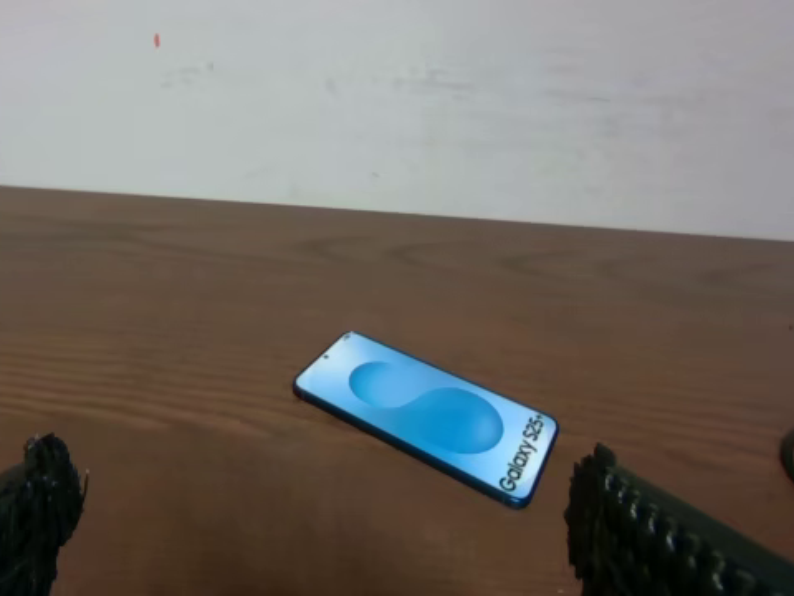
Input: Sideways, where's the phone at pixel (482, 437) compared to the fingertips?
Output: Right by 0.095 meters
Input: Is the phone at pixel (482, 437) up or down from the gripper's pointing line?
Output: Down
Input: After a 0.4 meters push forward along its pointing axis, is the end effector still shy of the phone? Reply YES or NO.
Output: NO
